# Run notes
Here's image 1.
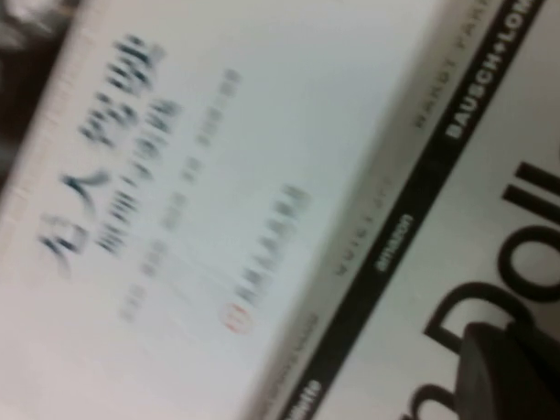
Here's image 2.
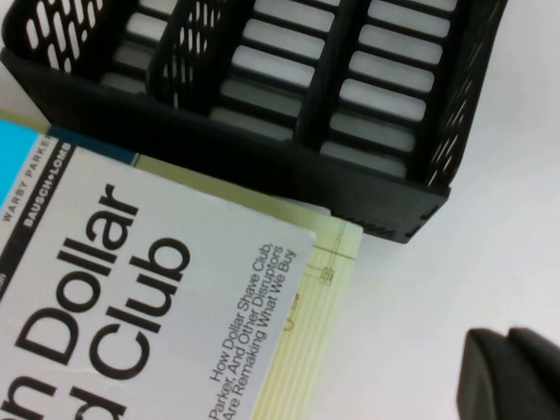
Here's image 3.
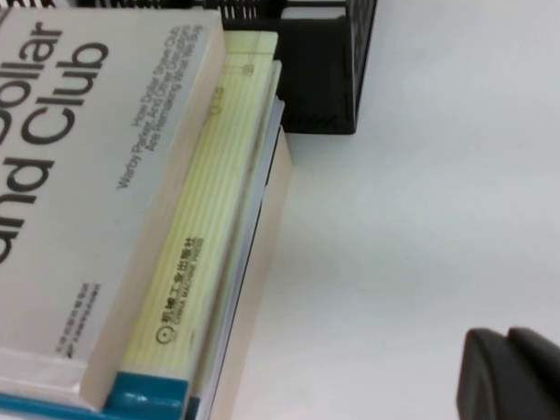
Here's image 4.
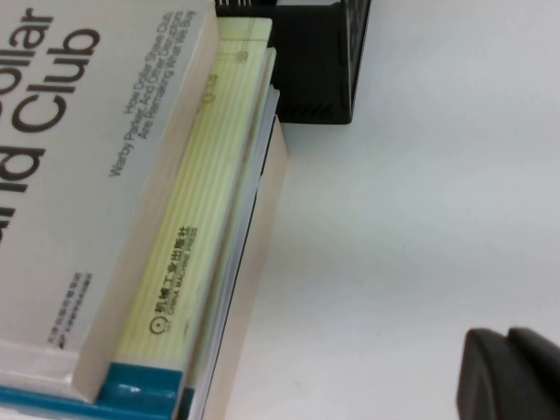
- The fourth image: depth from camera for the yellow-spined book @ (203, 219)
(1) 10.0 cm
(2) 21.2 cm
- 2
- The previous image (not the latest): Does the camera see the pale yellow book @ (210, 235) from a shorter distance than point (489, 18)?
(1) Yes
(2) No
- 1
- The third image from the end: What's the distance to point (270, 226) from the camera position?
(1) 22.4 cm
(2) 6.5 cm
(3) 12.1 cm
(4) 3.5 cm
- 1
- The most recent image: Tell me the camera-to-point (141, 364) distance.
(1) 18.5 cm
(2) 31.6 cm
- 1
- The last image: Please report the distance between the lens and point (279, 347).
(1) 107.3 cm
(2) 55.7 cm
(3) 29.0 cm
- 3
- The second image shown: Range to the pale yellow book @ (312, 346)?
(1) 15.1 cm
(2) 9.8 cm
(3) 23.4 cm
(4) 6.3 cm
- 3
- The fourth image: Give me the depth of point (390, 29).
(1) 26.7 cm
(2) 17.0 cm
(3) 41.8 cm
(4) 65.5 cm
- 3
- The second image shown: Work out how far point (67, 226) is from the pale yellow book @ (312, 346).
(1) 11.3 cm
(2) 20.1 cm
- 1
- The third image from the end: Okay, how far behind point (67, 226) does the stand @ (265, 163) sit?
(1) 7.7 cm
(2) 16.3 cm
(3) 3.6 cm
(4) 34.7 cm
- 1
